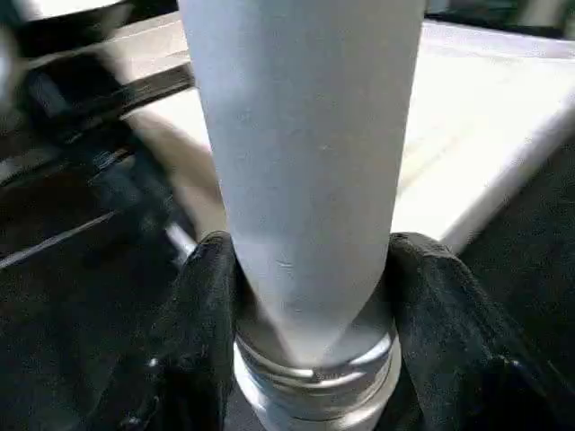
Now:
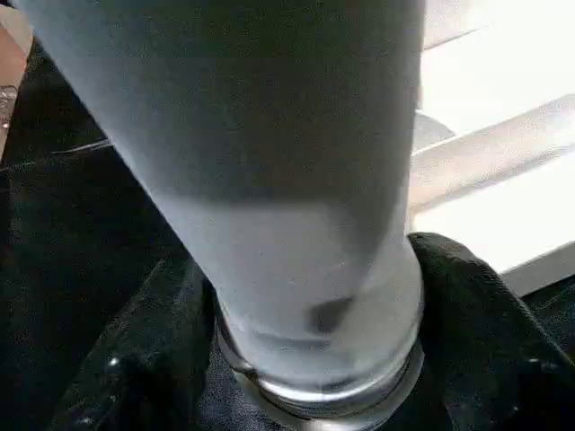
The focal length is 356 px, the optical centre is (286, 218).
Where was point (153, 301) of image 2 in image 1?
on the gripper
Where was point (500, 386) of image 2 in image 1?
on the gripper
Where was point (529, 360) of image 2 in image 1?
on the gripper
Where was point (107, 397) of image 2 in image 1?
on the gripper
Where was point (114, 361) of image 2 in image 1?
on the gripper
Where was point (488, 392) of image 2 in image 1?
on the gripper
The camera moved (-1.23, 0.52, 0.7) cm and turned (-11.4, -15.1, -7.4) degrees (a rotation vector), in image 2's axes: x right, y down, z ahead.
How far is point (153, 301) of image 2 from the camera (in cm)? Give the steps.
In image 1: it moves with the camera, so can't triangulate
Estimated depth ≈ 7.1 cm
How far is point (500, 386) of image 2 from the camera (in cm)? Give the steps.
In image 1: it moves with the camera, so can't triangulate
Estimated depth ≈ 6.1 cm
